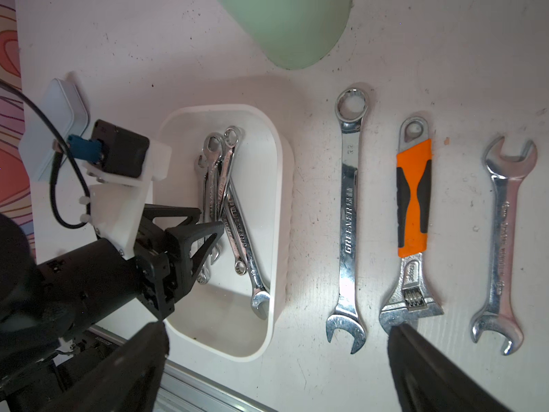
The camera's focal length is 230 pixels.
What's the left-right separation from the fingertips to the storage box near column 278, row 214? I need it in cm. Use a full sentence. The left/right gap between the gripper fingers and the storage box near column 278, row 214 measures 0.7 cm left.
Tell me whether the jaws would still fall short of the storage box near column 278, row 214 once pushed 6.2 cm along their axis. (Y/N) Y.
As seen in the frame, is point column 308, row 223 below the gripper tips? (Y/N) N.
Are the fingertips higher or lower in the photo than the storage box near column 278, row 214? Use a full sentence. In the photo, the fingertips appear lower than the storage box near column 278, row 214.
